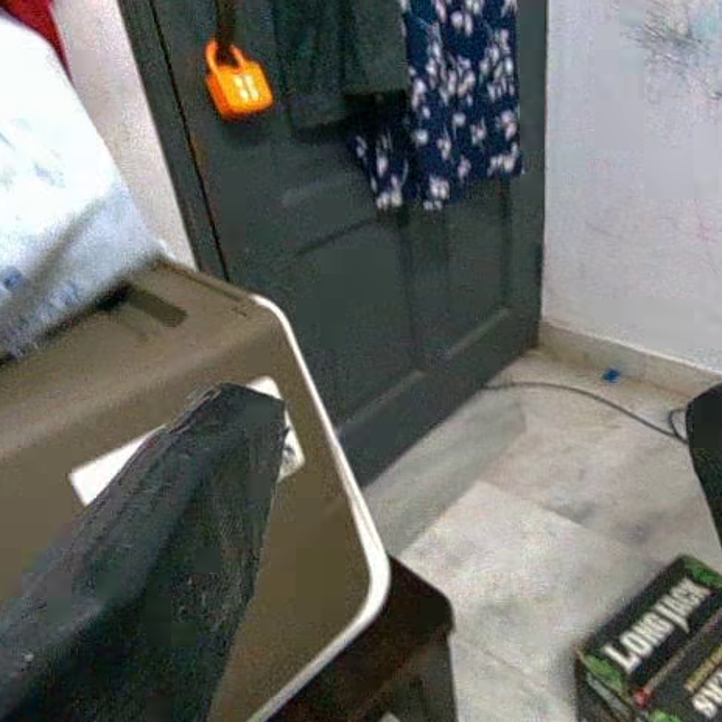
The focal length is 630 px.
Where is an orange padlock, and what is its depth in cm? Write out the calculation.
Pixel: (238, 86)
Edge pixels: (207, 86), (259, 67)
Size in pixels = sqrt((259 - 207)^2 + (86 - 67)^2) = 55 px
True size ≈ 6.3 cm
Distance from the camera = focal length * true size / size in pixels = 630 * 6.3 / 55 = 72.2 cm
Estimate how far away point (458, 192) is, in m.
0.942
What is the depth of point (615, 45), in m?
1.122
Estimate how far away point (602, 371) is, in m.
1.395
